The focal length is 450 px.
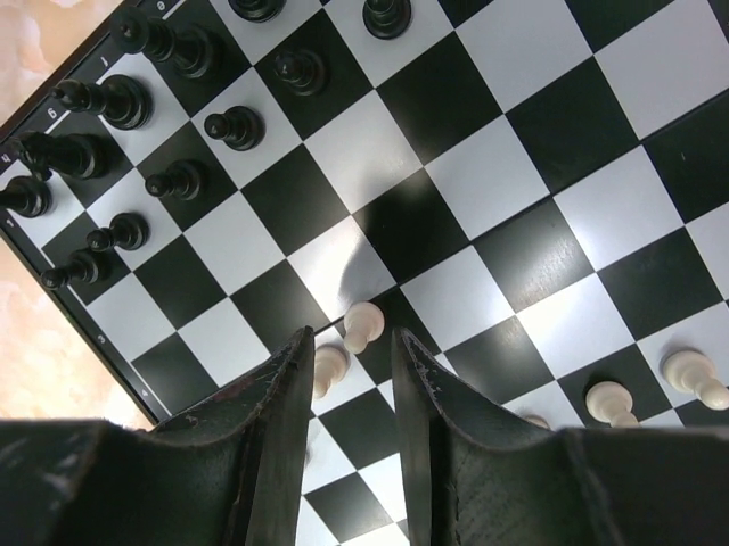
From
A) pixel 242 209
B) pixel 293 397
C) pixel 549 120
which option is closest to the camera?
pixel 293 397

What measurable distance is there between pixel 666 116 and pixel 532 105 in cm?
4.2

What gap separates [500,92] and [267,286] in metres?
0.111

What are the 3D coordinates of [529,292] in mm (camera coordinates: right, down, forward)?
(60, 6, 164)

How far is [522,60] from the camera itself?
0.143 m

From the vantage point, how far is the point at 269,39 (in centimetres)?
15.3

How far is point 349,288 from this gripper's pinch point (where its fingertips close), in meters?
0.030

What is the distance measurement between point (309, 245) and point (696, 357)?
14.5cm

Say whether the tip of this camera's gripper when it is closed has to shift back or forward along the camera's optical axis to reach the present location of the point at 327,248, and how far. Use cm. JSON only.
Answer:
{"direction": "forward", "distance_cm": 2.2}

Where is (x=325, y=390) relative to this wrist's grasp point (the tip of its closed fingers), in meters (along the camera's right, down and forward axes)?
(-0.011, 0.022, 0.017)

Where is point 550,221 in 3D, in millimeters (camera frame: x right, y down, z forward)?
(65, -19, 155)

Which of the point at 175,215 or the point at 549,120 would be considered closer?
the point at 549,120

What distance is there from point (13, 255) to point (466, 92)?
0.224 m

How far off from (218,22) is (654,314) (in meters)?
0.186

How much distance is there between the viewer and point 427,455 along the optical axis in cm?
7.5

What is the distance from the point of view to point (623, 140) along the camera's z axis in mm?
145

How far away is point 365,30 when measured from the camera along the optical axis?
0.485ft

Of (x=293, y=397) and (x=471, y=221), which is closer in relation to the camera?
(x=293, y=397)

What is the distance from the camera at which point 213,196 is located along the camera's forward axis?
173 mm

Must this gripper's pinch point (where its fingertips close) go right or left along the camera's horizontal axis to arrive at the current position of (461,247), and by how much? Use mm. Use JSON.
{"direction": "right", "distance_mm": 39}

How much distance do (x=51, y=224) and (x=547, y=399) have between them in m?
0.219

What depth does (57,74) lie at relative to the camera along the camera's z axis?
6.76 inches

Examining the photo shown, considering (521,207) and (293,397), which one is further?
(521,207)

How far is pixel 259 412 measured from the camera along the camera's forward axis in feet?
0.260

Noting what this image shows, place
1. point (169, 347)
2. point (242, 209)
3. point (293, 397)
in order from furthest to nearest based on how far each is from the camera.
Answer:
point (169, 347) > point (242, 209) > point (293, 397)

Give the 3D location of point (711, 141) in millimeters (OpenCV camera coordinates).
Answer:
(111, -43, 141)

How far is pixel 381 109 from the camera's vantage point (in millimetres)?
154
